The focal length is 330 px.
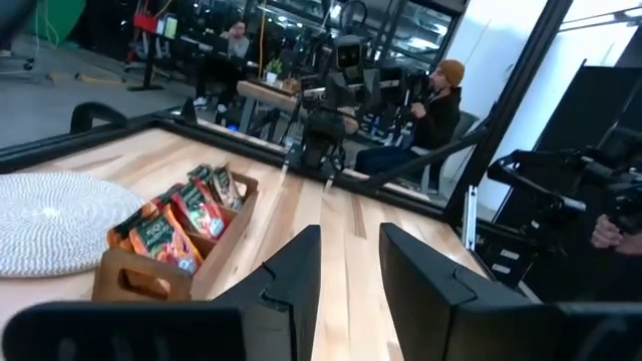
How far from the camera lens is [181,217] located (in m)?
0.330

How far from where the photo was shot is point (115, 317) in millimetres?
35

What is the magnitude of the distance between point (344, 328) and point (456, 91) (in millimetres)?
2710

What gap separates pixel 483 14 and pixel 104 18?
421.0cm

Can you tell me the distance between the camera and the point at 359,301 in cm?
39.8

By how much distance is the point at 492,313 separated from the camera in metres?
0.048

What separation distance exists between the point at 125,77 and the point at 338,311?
4485 millimetres

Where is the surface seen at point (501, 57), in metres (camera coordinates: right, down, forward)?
(1.882, -1.331, 3.404)

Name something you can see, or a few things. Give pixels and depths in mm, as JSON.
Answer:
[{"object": "table", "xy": [353, 256], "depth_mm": 494}]

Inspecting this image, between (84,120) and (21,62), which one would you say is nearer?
(84,120)

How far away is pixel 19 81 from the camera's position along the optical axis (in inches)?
113.86

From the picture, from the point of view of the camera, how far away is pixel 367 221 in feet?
2.090

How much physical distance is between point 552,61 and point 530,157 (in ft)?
10.297

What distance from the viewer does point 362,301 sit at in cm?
40.1

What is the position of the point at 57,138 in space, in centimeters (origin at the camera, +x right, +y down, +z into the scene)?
(-40.5, -6.8, 49.1)

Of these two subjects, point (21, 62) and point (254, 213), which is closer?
point (254, 213)

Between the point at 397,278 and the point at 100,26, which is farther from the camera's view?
the point at 100,26

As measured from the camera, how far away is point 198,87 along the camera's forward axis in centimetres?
360.0
